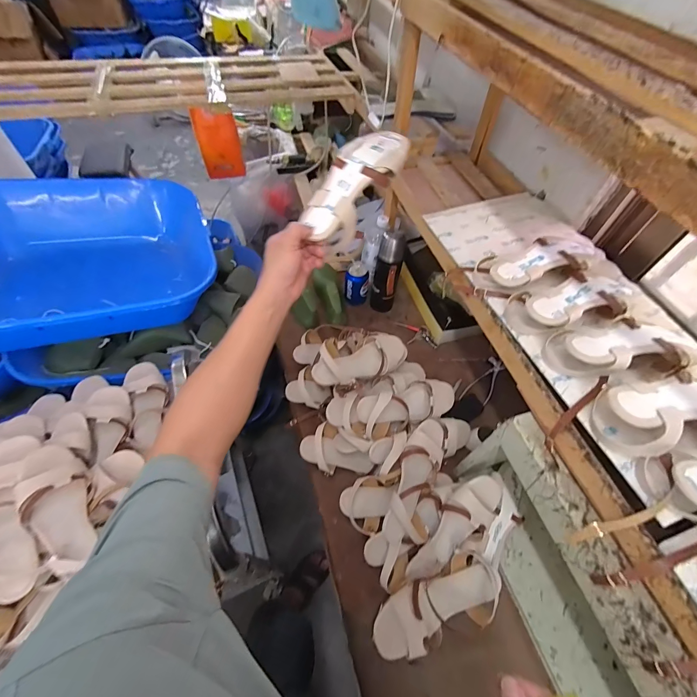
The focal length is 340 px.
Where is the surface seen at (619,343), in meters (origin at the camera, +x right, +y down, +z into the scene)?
(0.371, -0.007, 0.459)

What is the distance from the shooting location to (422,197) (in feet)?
2.470

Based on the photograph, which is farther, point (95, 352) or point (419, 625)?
point (95, 352)

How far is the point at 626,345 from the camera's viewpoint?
459mm

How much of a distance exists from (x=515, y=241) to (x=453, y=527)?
1.824 ft

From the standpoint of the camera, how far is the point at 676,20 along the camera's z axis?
0.471 metres

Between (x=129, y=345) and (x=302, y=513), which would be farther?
(x=302, y=513)

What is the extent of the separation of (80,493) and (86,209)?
872 mm

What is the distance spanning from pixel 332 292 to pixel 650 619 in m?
0.790

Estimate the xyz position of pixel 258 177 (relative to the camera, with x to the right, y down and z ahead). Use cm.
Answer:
(-40.6, -76.7, 150.5)

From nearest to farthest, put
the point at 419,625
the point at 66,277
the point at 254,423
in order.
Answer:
the point at 419,625, the point at 66,277, the point at 254,423

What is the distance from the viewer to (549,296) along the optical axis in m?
0.508

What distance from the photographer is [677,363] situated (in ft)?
1.498

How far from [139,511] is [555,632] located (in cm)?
70.1

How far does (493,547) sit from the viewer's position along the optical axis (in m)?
0.624

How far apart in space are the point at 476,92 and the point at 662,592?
1256 mm

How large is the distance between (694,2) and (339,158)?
1.696ft

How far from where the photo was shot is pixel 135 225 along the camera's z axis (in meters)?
1.034

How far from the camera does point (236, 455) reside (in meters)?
1.203

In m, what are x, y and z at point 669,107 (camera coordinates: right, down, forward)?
(0.307, -0.230, 0.320)

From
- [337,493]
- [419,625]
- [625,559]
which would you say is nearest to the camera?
[625,559]

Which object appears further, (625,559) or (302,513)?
(302,513)

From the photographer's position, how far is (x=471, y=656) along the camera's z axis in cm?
55.4
